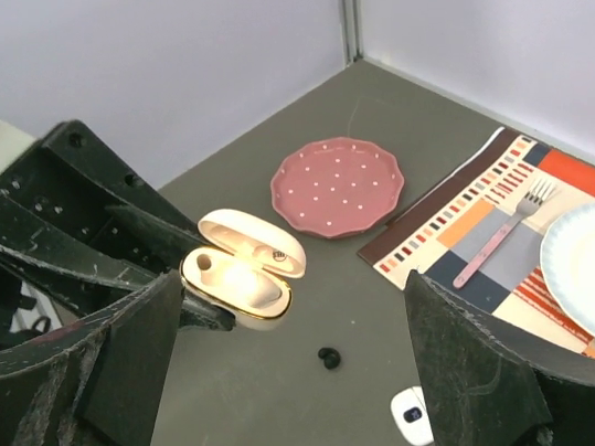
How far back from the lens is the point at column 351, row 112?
0.778 m
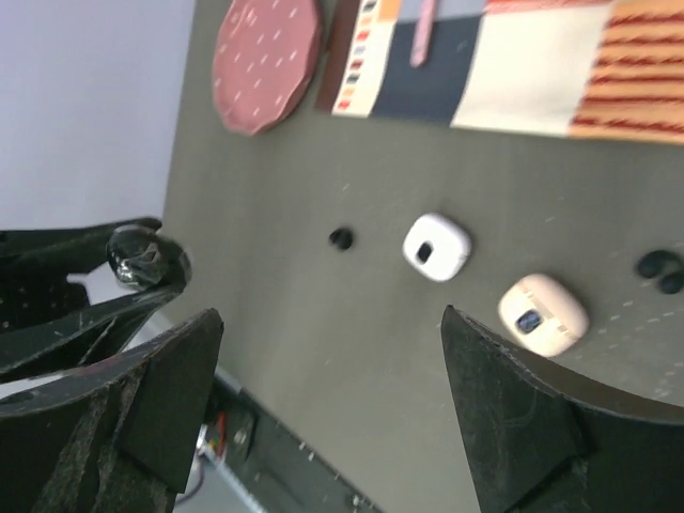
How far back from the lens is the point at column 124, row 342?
0.277 m
